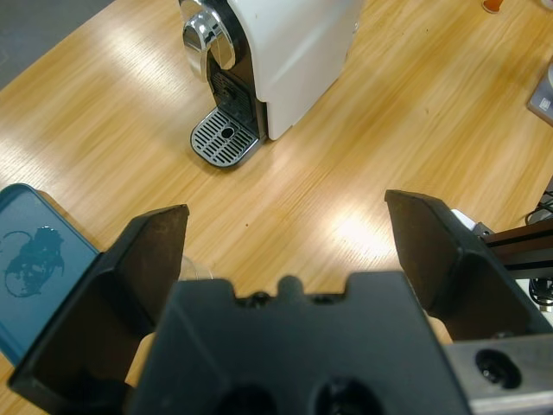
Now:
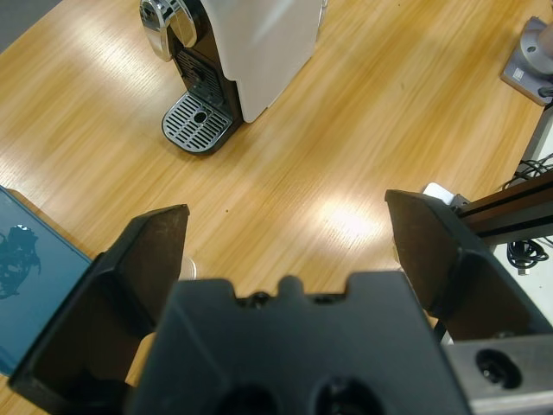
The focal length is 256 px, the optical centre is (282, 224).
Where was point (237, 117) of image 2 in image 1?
[263, 134]
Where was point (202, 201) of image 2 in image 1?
[223, 214]
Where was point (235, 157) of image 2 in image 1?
[258, 173]
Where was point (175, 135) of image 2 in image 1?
[203, 149]
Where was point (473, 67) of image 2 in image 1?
[500, 95]
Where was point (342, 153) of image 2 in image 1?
[364, 174]
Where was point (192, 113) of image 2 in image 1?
[220, 128]
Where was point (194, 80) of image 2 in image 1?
[225, 98]
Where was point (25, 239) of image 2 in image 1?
[51, 241]
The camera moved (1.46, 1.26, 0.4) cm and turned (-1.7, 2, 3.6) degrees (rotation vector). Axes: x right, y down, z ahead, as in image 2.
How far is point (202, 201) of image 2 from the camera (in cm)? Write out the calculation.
In image 1: (223, 214)
Lens distortion: small
Corrected for the turn = (223, 214) rotated by (1.7, -2, -3.6) degrees = (213, 210)
Disparity in x = 213 - 202 = 11 px
Pixels from centre = 213 - 282 = -69 px
Depth = (focal length * move right - pixels from centre * move ahead) / disparity = (256 * 1.46 - (-69) * 0.4) / 11 = (373.76 - (-27.6)) / 11 = 401.36 / 11 = 36.5 cm
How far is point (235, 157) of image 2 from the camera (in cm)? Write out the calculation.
In image 1: (258, 173)
Lens distortion: small
Corrected for the turn = (258, 173) rotated by (1.7, -2, -3.6) degrees = (245, 167)
Disparity in x = 245 - 235 = 10 px
Pixels from centre = 245 - 282 = -37 px
Depth = (focal length * move right - pixels from centre * move ahead) / disparity = (256 * 1.46 - (-37) * 0.4) / 10 = (373.76 - (-14.8)) / 10 = 388.56 / 10 = 38.9 cm
